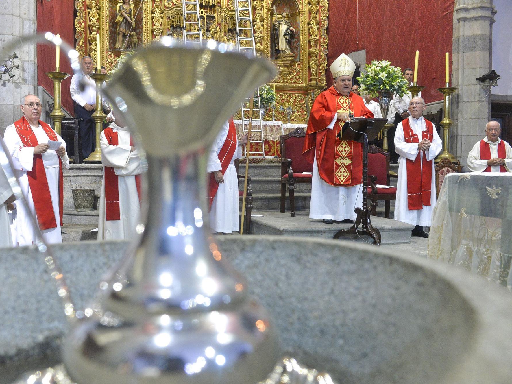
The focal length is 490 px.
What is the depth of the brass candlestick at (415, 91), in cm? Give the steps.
Endpoints: (408, 87), (424, 87)
Actual size ≈ 21.7 cm
Size in the image = 424 - 408 = 16 px
Depth = focal length · actual size / size in the image = 490 · 21.7 / 16 = 664.6 cm
